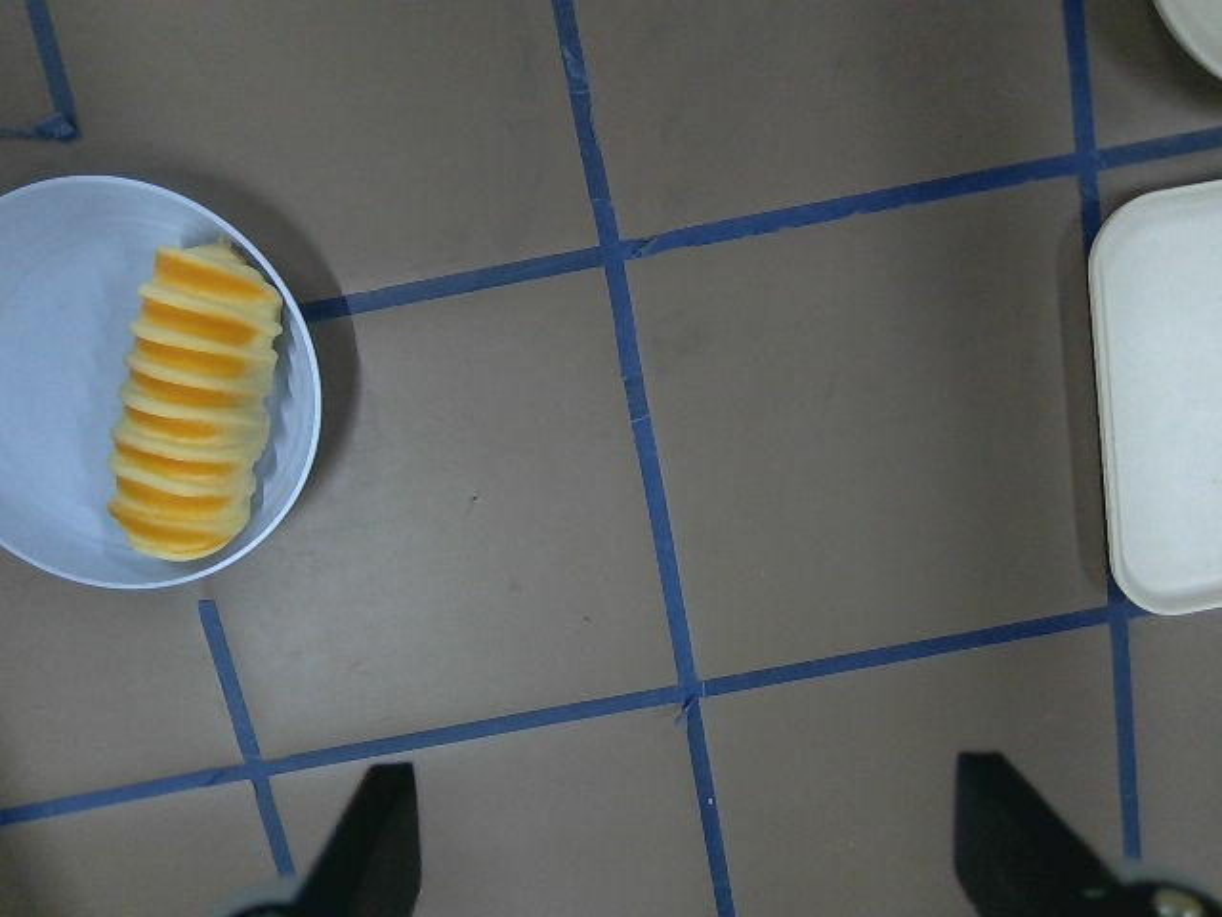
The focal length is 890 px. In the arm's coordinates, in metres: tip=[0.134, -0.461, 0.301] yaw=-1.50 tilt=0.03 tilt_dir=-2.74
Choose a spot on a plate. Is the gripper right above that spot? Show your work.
Plate: pixel (60, 383)
Where the gripper would land: (632, 485)
Error right in the image ≈ -0.290 m
Error up in the image ≈ 0.062 m
Image right, in the arm's axes = (cos(yaw), sin(yaw)) = (cos(-1.50), sin(-1.50)) = (0.071, -0.997)
Image up, in the arm's axes = (-sin(yaw), cos(yaw)) = (0.997, 0.071)
Move = error right × image right + error up × image up = -0.290 × (0.071, -0.997) + 0.062 × (0.997, 0.071) = (0.041, 0.294) m
Goal = tip + move = (0.134, -0.461) + (0.041, 0.294) = (0.175, -0.167) m
Distance to move = √(0.041² + 0.294²) = 0.297 m
Lined up (within 0.02 m)? 0.297 ≥ 0.02, so no
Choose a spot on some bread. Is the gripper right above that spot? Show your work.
Bread: pixel (189, 402)
Where the gripper would land: (632, 485)
Error right in the image ≈ -0.206 m
Error up in the image ≈ 0.053 m
Image right, in the arm's axes = (cos(yaw), sin(yaw)) = (cos(-1.50), sin(-1.50)) = (0.071, -0.997)
Image up, in the arm's axes = (-sin(yaw), cos(yaw)) = (0.997, 0.071)
Move = error right × image right + error up × image up = -0.206 × (0.071, -0.997) + 0.053 × (0.997, 0.071) = (0.038, 0.209) m
Goal = tip + move = (0.134, -0.461) + (0.038, 0.209) = (0.172, -0.252) m
Distance to move = √(0.038² + 0.209²) = 0.212 m
Lined up (within 0.02 m)? 0.212 ≥ 0.02, so no
